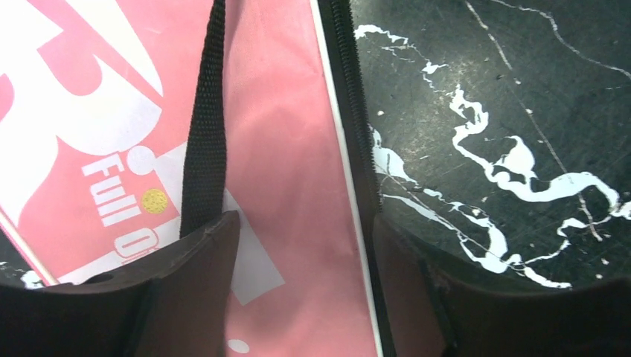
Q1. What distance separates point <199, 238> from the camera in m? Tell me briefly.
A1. Around 0.11 metres.

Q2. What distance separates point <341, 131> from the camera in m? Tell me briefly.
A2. Around 0.14 metres.

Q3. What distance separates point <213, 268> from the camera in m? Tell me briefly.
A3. Around 0.11 metres.

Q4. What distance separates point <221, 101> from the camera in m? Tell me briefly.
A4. Around 0.14 metres.

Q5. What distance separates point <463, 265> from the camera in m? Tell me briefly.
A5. Around 0.09 metres.

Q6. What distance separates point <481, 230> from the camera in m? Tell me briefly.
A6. Around 0.16 metres.

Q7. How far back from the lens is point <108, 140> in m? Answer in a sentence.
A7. It's 0.14 metres away.

